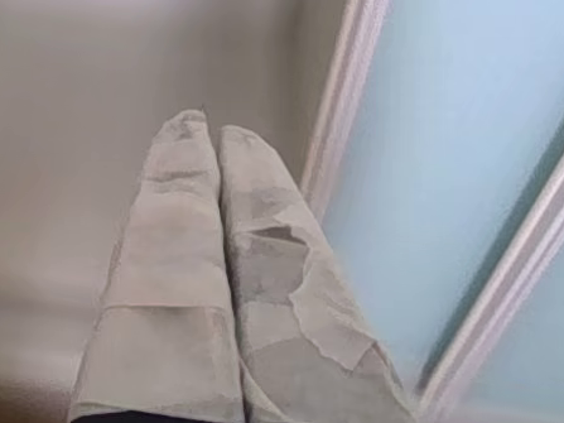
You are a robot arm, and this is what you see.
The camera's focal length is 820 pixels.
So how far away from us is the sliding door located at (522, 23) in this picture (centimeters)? 49.8 centimeters
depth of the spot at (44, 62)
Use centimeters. 103.4 centimeters
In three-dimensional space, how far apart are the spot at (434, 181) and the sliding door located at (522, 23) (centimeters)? 14.0 centimeters
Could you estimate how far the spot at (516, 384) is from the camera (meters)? 0.762 meters
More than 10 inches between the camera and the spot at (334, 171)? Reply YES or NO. YES
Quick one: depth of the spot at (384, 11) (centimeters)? 49.4 centimeters
